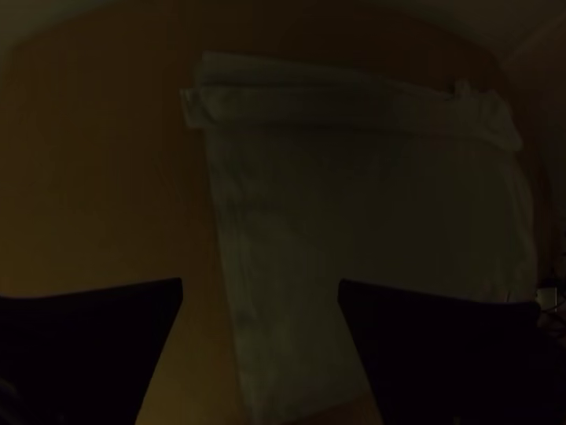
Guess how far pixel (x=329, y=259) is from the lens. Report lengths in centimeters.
Roughly 26.8 cm from the viewpoint.
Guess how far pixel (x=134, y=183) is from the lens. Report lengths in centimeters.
Roughly 23.8 cm from the viewpoint.
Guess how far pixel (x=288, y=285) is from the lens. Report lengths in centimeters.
Roughly 25.2 cm from the viewpoint.
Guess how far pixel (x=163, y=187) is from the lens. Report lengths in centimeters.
Roughly 24.4 cm from the viewpoint.
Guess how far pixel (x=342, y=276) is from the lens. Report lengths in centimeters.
Roughly 26.7 cm from the viewpoint.
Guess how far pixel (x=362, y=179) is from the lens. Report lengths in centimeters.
Roughly 29.7 cm from the viewpoint.
